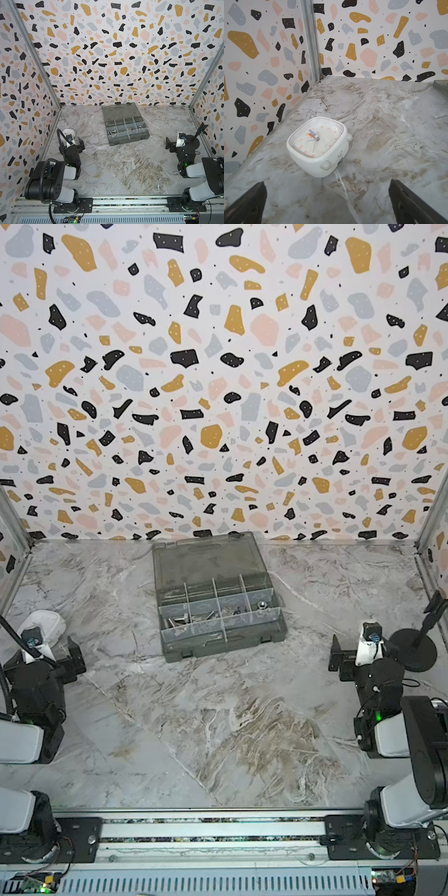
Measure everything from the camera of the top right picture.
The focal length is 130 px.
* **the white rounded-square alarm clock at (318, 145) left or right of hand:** Left.
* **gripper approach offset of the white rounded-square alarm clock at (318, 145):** 0.105 m.
